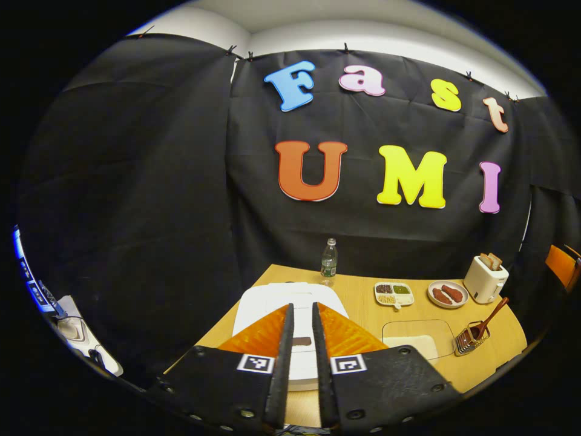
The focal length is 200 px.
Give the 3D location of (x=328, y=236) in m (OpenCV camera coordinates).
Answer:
(0.161, 0.089, 0.795)

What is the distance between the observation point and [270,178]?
32.66 inches

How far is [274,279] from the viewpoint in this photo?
716 mm

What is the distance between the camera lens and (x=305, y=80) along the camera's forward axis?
694 mm

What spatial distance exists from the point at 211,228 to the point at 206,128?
507 mm

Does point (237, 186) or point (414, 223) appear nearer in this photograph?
point (414, 223)

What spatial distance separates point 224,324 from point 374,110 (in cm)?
105.4

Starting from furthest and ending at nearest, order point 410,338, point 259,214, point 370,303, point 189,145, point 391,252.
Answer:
point 259,214 > point 391,252 > point 189,145 > point 370,303 > point 410,338

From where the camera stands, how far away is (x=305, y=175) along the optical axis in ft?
2.59

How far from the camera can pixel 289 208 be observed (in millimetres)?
822

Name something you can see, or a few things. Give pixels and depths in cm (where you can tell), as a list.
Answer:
- clear rice container (418, 339)
- white rice cooker (271, 303)
- wooden table (359, 303): 54.8 cm
- toaster (486, 277)
- water bottle (328, 260)
- divided dish (394, 293): 55.3 cm

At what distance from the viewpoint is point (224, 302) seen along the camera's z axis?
2.876 ft

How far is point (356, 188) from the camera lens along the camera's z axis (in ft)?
2.42

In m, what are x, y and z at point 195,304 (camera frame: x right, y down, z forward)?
(-0.457, 0.454, 0.736)

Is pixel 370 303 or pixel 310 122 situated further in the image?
pixel 310 122

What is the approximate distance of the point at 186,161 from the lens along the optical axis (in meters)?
0.67

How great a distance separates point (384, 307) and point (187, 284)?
780mm

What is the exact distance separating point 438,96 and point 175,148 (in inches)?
46.38
